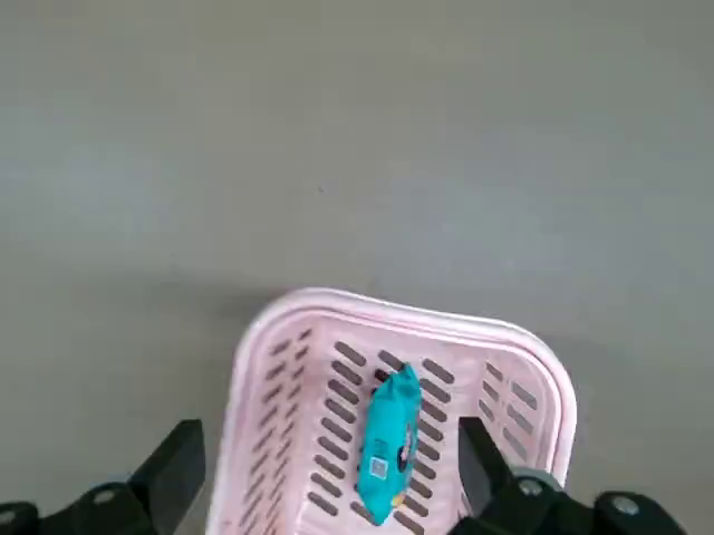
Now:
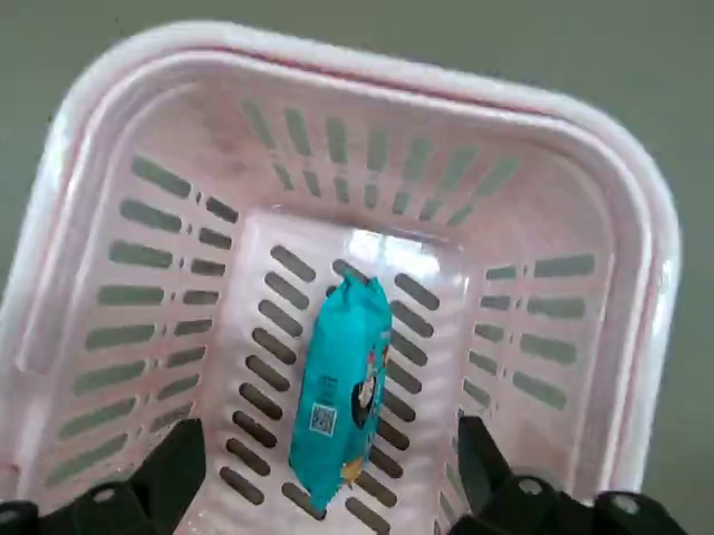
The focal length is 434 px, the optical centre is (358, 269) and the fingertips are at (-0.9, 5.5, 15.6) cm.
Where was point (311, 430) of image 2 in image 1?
[371, 474]
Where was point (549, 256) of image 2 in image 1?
[518, 384]
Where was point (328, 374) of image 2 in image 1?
[380, 438]
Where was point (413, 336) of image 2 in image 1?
[436, 402]
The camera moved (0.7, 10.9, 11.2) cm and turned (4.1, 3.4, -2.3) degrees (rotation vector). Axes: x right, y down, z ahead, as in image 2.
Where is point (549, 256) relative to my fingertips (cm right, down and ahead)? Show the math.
Same point in image 1: (518, 384)
Lens distortion: small
With the camera's turn undone = (518, 384) rotated by (-4.1, -3.4, 2.3) degrees = (487, 421)
Shift in y = 421 − 256 = 165 px
Pixels from centre = 421 − 269 = 152 px
Depth = (focal length × move down − pixels from centre × move ahead) / shift = (434 × 10.9 − 152 × 11.2) / 165 = (4730.6 − 1702.4) / 165 = 3028.2 / 165 = 18.4 cm
Right of the camera = (x − centre x) × depth / focal length = (549 − 358) × 18.4 / 434 = 8.1 cm
Down from the camera = (y − centre y) × depth / focal length = (256 − 269) × 18.4 / 434 = -0.6 cm
From the fingertips = (right, down, depth) − fingertips = (8.1, -0.6, 18.4) − (-0.9, 5.5, 15.6) = (9.0, -6.1, 2.8) cm
Between the fingers? no
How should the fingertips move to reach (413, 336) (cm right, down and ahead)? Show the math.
Same point in image 1: (436, 402)
Lens distortion: small
With the camera's turn undone = (436, 402) rotated by (-4.1, -3.4, 2.3) degrees = (405, 438)
Shift in y = 438 − 336 = 102 px
Pixels from centre = 438 − 269 = 169 px
Depth = (focal length × move down − pixels from centre × move ahead) / shift = (434 × 10.9 − 169 × 11.2) / 102 = (4730.6 − 1892.8) / 102 = 2837.8 / 102 = 27.8 cm
Right of the camera = (x − centre x) × depth / focal length = (413 − 358) × 27.8 / 434 = 3.5 cm
Down from the camera = (y − centre y) × depth / focal length = (336 − 269) × 27.8 / 434 = 4.3 cm
From the fingertips = (right, down, depth) − fingertips = (3.5, 4.3, 27.8) − (-0.9, 5.5, 15.6) = (4.4, -1.2, 12.2) cm
Between the fingers? no
